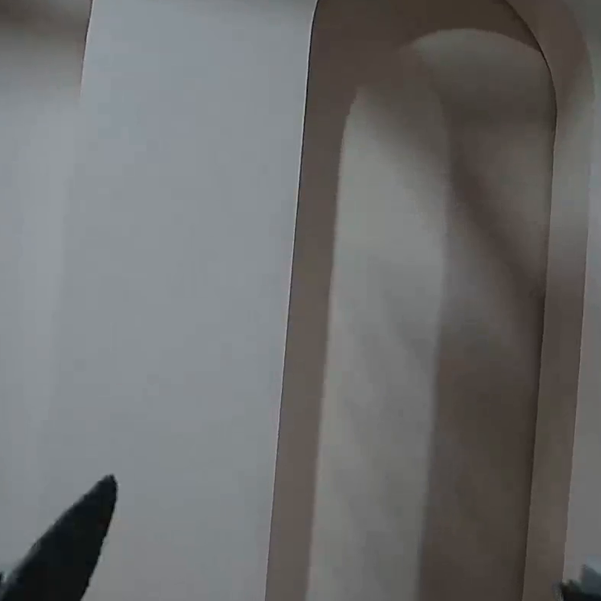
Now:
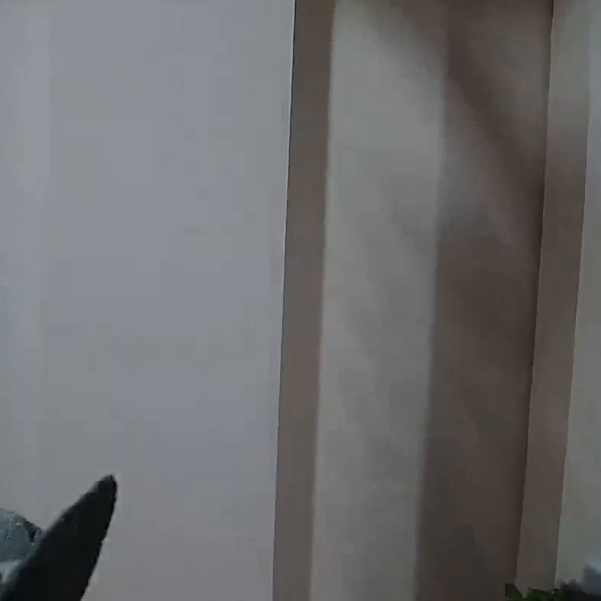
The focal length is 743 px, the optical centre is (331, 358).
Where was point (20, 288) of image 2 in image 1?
[27, 378]
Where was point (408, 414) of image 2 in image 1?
[405, 519]
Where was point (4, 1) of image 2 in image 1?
[31, 106]
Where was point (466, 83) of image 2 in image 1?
[470, 197]
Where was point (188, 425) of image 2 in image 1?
[180, 521]
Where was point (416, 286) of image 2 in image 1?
[416, 391]
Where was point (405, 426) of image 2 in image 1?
[402, 531]
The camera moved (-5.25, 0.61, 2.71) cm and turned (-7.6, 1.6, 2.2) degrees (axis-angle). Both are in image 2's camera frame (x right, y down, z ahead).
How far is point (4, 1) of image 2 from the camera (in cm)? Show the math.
Same point in image 1: (31, 106)
Lens distortion: too large to triangulate
Depth: about 153.1 cm
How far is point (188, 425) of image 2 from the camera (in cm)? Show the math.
Same point in image 1: (180, 521)
Lens distortion: small
Corrected for the turn = (180, 521) rotated by (7.6, -1.6, -2.2) degrees = (166, 427)
Parallax in x = 166 - 188 = -22 px
Pixels from centre = 166 - 331 = -165 px
Depth = (focal length * move right - pixels from centre * move ahead) / parallax = (743 * (-5.25) - (-165) * 2.71) / (-22) = (-3900.75 - (-447.15)) / (-22) = -3453.6 / (-22) = 157.0 cm
